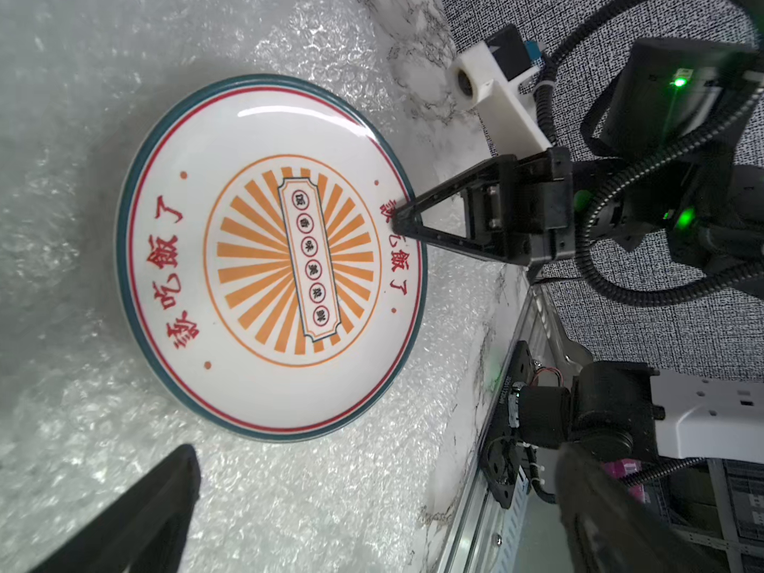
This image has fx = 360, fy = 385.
To get the bubble wrap at pixel x=24, y=44 over to the plate at pixel x=274, y=283, would it have to go right or left in the image?
Right.

With respect to the bubble wrap at pixel x=24, y=44, does the plate at pixel x=274, y=283 appear down or up in the frame?
Down.

